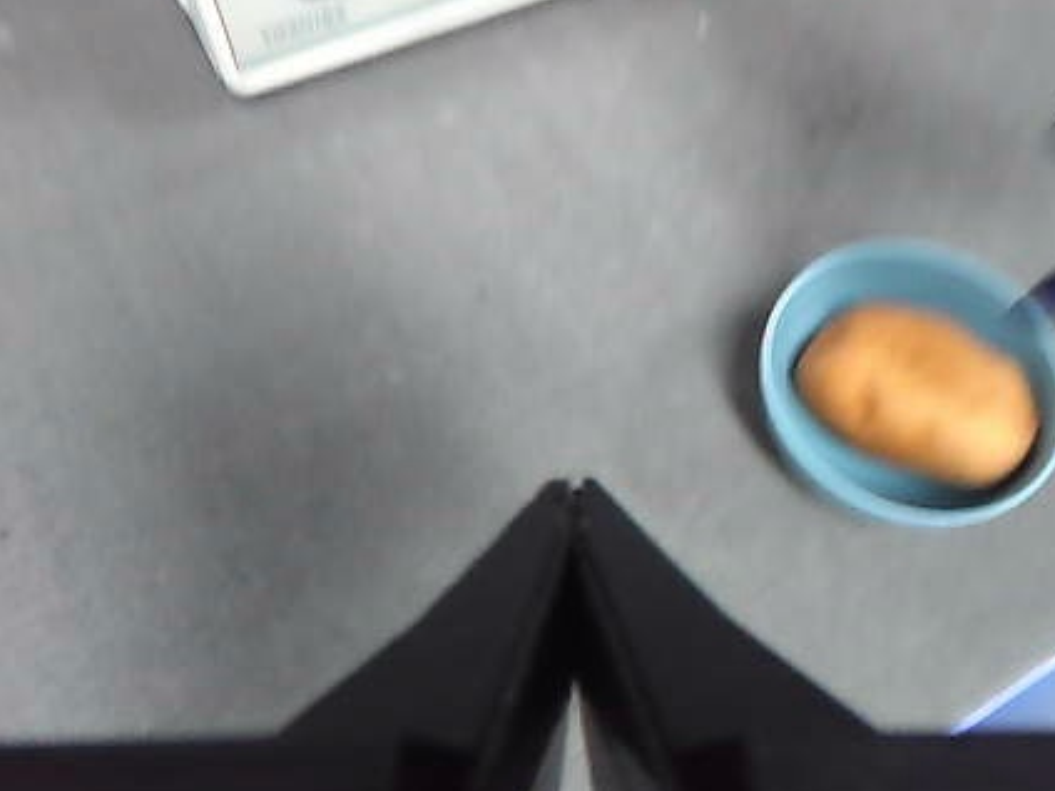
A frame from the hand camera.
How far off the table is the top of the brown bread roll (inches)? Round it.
2 inches
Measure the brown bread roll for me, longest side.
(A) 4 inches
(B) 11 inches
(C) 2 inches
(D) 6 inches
A
